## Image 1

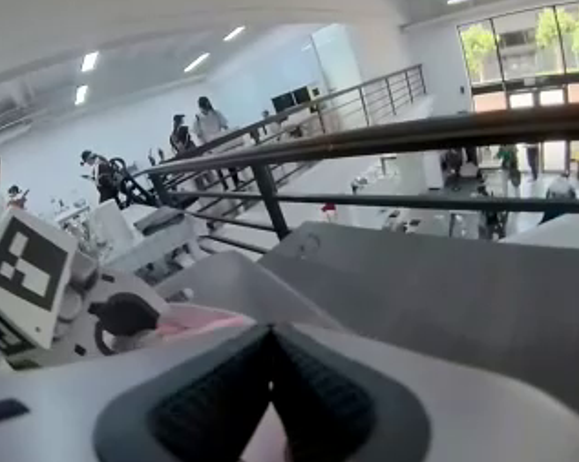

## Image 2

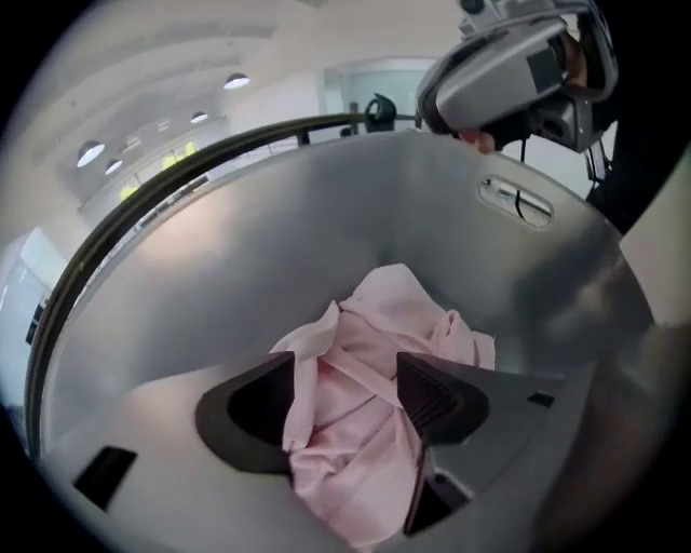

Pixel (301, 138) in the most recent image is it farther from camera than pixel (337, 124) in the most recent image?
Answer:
no
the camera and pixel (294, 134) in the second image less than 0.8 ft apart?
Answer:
no
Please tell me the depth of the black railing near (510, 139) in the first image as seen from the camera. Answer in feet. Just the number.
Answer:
1.7
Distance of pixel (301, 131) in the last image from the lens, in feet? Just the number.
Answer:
2.0
